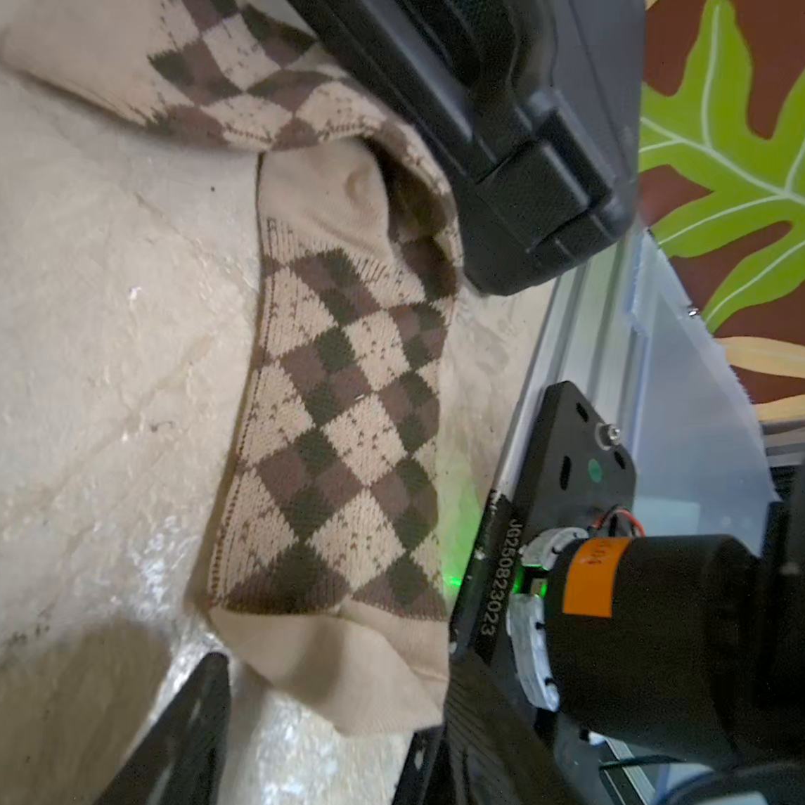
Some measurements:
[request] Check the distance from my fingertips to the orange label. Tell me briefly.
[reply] 0.092m, roughly.
